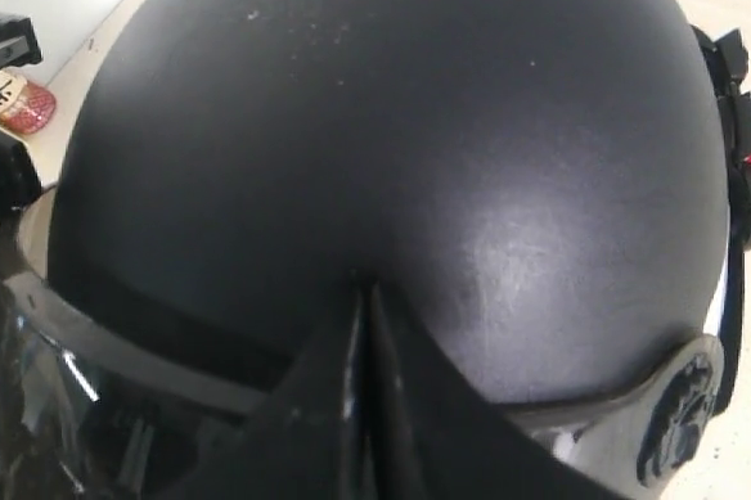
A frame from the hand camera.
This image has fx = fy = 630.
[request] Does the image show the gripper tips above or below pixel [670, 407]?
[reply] above
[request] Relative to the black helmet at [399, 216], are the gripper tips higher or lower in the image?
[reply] lower
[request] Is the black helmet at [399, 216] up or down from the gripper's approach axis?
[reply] up
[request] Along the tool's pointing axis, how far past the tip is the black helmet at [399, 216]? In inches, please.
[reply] 0.2 inches
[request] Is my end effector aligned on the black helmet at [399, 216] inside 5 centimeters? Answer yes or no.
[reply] yes
